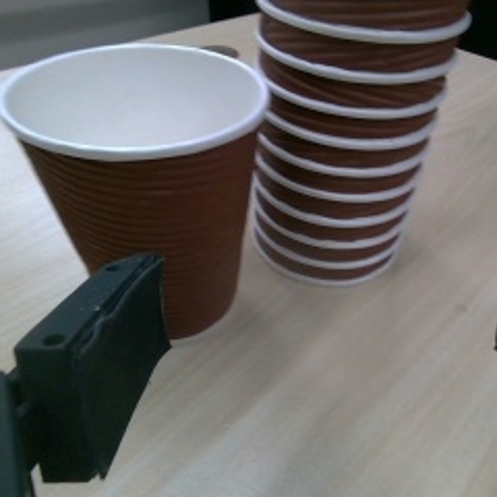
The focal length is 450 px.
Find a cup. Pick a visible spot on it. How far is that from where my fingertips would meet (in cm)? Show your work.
Where the fingertips would meet: at (328, 274), depth ≈ 11.2 cm
Cup: at (133, 119), depth ≈ 19.3 cm
Forward = object depth - fingertip depth = 19.3 - 11.2 = 8.1 cm
Right of the fingertips ≈ -7.6 cm
Down from the fingertips ≈ -6.2 cm
Distance = √(forward² + right² + down²) = √(8.1² + (-7.6)² + (-6.2)²) = 12.7 cm
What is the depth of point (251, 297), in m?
0.232
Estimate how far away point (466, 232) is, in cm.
28.4
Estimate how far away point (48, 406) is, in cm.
6.2
